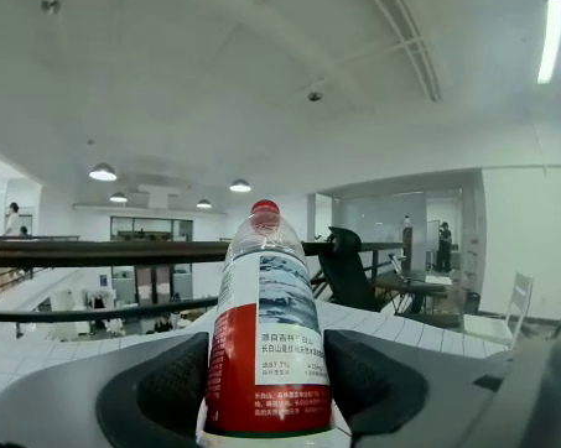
Query: Estimate depth: point x=328, y=159. Give it in feet. Number only.
Result: 12.8
Query: What is the distance between the camera and point x=296, y=152? Give it in feet. Number only.
Result: 14.6
Query: I need to know which of point x=276, y=90 and point x=152, y=166 is farther from the camera.
Result: point x=152, y=166
Query: How far is point x=414, y=129 from where the picture was taken? Give it in feet. Number only.
Result: 8.9
Query: Tell me the distance between the camera and point x=382, y=156. Give it in feet. Number only.
Result: 10.4
